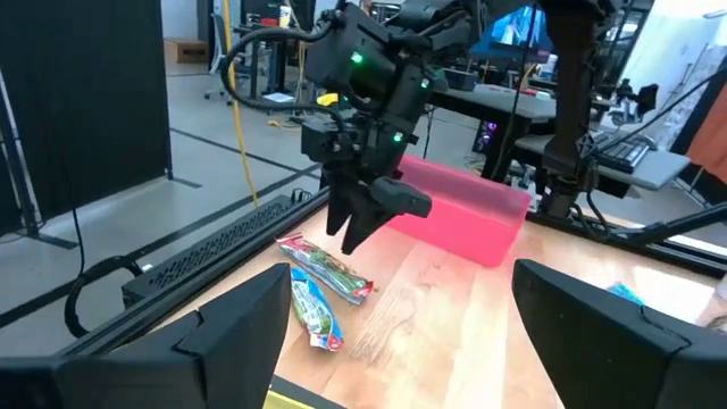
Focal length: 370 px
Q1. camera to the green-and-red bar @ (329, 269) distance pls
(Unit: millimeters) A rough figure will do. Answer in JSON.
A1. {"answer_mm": 422}

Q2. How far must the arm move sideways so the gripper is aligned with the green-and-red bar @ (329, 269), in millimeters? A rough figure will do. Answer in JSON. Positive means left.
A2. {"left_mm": 53}

